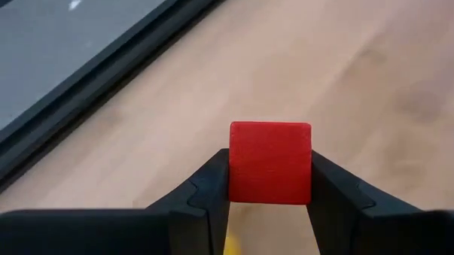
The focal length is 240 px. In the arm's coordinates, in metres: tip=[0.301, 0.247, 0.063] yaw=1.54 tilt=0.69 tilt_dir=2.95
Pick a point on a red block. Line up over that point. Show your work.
Red block: pixel (270, 162)
Going straight down, the gripper lands at: (265, 164)
Error right in the image ≈ -0.003 m
Error up in the image ≈ -0.003 m
Image right, in the arm's axes = (cos(yaw), sin(yaw)) = (cos(1.54), sin(1.54)) = (0.031, 1.000)
Image up, in the arm's axes = (-sin(yaw), cos(yaw)) = (-1.000, 0.031)
Move = error right * image right + error up * image up = -0.003 * (0.031, 1.000) + (-0.003) * (-1.000, 0.031) = (0.003, -0.003) m
Target = tip + move = (0.301, 0.247) + (0.003, -0.003) = (0.304, 0.244) m
Distance to move = sqrt(0.003^2 + (-0.003)^2) = 0.004 m
Already lined up (within 0.02 m)? 0.004 < 0.02, so yes
